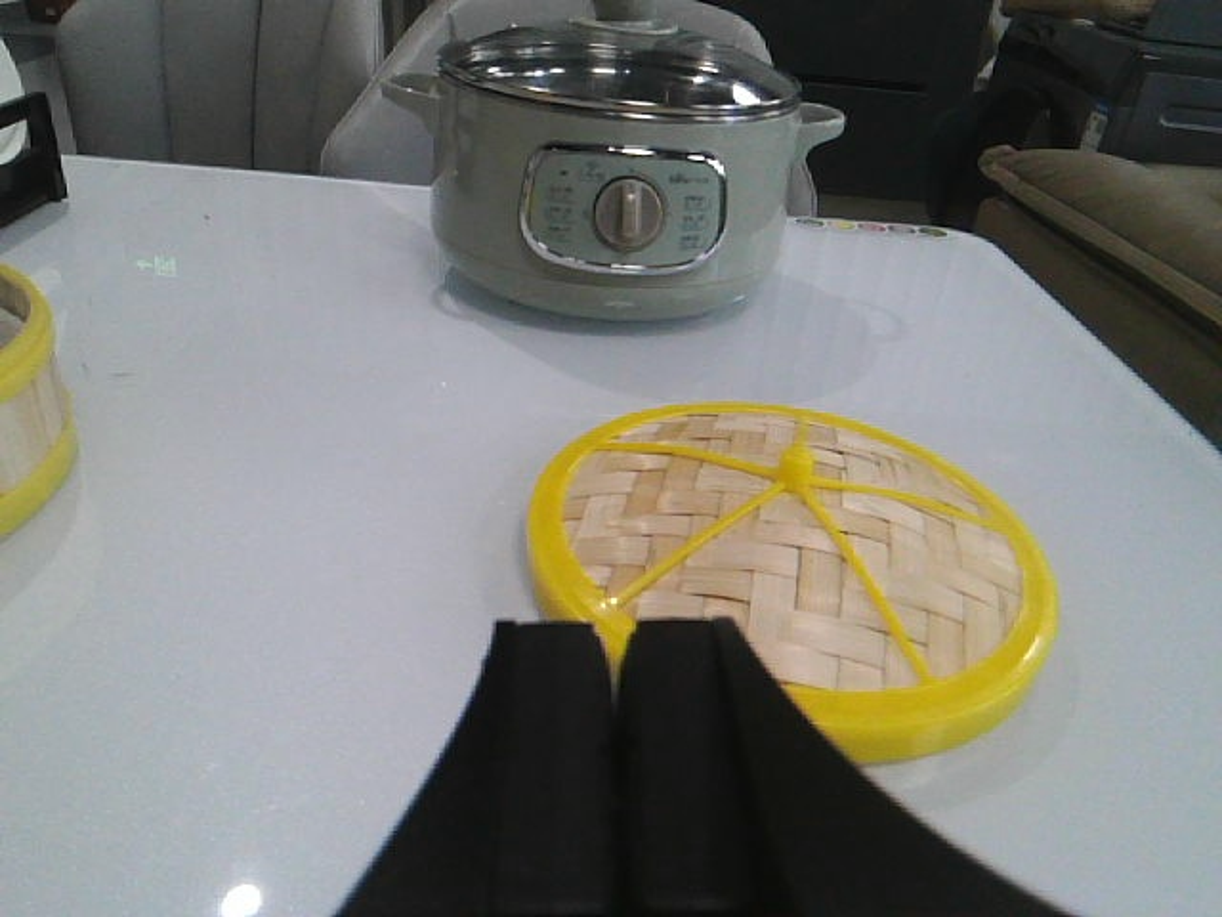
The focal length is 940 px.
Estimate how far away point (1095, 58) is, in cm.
177.3
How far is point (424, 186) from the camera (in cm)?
91.9
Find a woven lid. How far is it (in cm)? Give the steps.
Pixel: (793, 558)
Edges: (551, 463), (1041, 667)
Span in pixels = sqrt((1041 - 551)^2 + (667 - 463)^2) = 531 px
Actual span ≈ 21.4 cm
Depth = focal length * actual span / span in pixels = 940 * 21.4 / 531 = 37.9 cm
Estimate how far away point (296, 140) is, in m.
1.37
